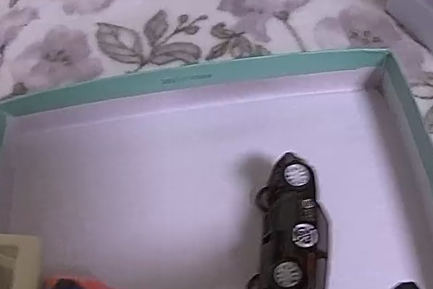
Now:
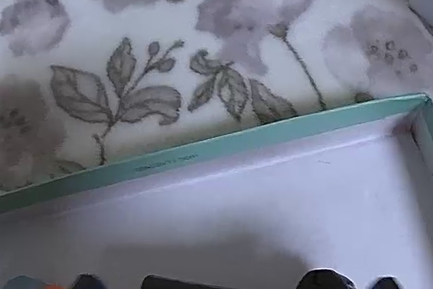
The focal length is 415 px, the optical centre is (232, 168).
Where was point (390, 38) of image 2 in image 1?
[367, 29]
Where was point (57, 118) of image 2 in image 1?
[97, 58]
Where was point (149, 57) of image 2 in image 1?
[179, 24]
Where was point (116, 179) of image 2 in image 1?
[141, 90]
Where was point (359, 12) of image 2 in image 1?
[345, 9]
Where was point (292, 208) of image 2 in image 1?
[281, 129]
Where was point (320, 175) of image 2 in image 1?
[304, 109]
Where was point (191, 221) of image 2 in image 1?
[199, 131]
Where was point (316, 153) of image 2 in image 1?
[302, 94]
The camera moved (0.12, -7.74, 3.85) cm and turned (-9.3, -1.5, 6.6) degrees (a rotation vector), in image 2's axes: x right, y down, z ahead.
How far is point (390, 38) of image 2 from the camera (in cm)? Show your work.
Match in image 1: (367, 29)
Lens distortion: too large to triangulate
Depth by eye ≈ 20.1 cm
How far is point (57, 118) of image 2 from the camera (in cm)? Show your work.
Match in image 1: (97, 58)
Lens distortion: too large to triangulate
Depth by eye ≈ 21.0 cm
